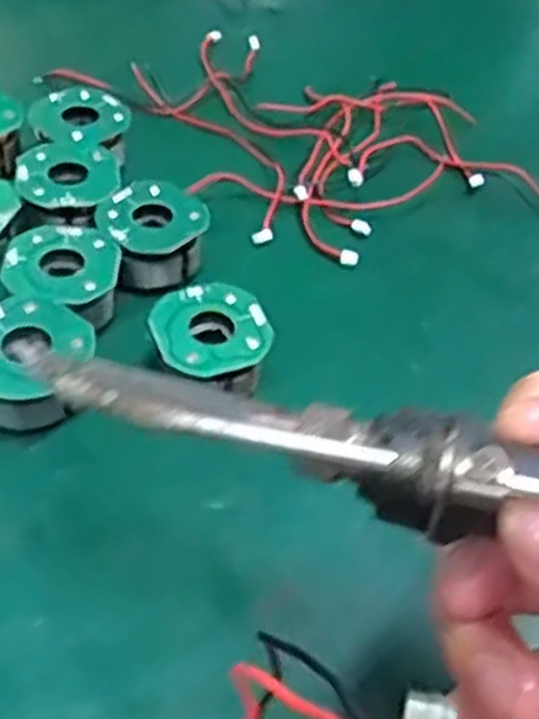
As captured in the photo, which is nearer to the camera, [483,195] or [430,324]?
[430,324]

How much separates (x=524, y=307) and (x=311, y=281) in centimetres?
7.2

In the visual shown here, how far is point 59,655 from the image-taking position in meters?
0.216

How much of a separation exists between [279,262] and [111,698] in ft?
0.470

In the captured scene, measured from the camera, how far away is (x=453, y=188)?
1.102ft

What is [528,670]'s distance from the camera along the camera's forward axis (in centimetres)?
15.5

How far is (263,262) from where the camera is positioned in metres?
0.304

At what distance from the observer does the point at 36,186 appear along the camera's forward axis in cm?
28.6

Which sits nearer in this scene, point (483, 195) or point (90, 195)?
point (90, 195)

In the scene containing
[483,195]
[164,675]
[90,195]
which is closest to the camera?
[164,675]

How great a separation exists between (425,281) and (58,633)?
15.9cm

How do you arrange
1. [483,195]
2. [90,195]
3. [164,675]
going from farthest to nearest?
[483,195] > [90,195] > [164,675]

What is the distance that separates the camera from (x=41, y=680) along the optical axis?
213mm

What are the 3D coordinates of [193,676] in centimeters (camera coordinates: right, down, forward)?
(-1.6, 6.8, 21.4)

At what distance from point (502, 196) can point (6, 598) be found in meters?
0.213

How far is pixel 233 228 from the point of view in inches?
12.28

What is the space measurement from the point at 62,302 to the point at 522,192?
17.3 centimetres

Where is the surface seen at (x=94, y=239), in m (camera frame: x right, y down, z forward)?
(-0.050, -0.035, 0.272)

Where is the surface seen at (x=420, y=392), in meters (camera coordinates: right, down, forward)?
(0.047, 0.010, 0.288)

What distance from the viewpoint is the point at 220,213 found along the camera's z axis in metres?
0.318

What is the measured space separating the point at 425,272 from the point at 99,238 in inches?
4.30

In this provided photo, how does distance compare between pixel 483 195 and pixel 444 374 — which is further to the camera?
pixel 483 195

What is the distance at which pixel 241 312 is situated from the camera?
258 millimetres
